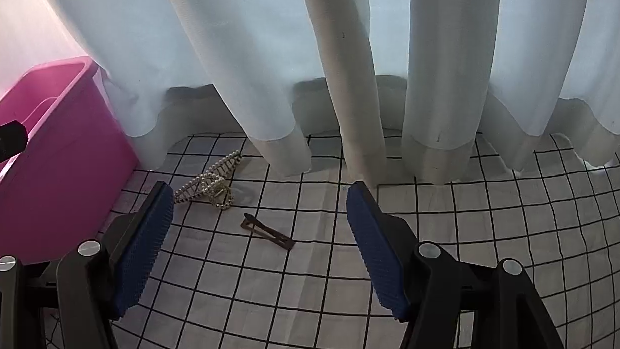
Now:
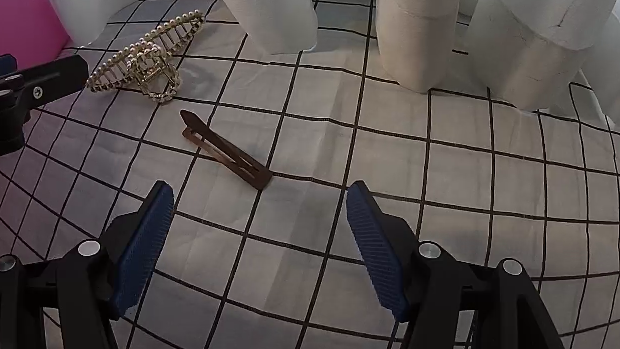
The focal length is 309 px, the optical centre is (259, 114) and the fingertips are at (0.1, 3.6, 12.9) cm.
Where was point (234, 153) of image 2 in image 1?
[272, 232]
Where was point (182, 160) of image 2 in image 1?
[242, 240]
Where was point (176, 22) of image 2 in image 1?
[226, 159]
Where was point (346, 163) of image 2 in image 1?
[332, 231]
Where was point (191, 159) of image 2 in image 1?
[248, 239]
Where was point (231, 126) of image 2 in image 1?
[268, 219]
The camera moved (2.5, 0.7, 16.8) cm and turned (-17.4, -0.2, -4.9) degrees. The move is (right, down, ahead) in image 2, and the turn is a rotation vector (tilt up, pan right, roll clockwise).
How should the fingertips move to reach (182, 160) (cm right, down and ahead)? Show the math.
Same point in image 1: (242, 240)
Lens distortion: small
Without the rotation = (242, 240) rotated by (17.4, 0.2, 4.9) degrees = (238, 138)
Disparity in x = 238 − 182 = 56 px
Pixels from centre = 238 − 259 = -21 px
Depth = (focal length × move right − pixels from centre × move ahead) / disparity = (309 × 2.5 − (-21) × 16.8) / 56 = (772.5 − (-352.8)) / 56 = 1125.3 / 56 = 20.1 cm
Right of the camera ≈ -5.2 cm
Down from the camera ≈ 3.1 cm
From the fingertips = (right, down, depth) − fingertips = (-5.2, 3.1, 20.1) − (0.1, 3.6, 12.9) = (-5.3, -0.5, 7.2) cm
Between the fingers? no
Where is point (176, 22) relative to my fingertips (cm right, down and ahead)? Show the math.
Same point in image 1: (226, 159)
Lens distortion: too large to triangulate
Estimated depth ≈ 23.1 cm
Right of the camera ≈ -6.6 cm
Down from the camera ≈ -7.3 cm
From the fingertips = (right, down, depth) − fingertips = (-6.6, -7.3, 23.1) − (0.1, 3.6, 12.9) = (-6.7, -10.9, 10.2) cm
Between the fingers? no
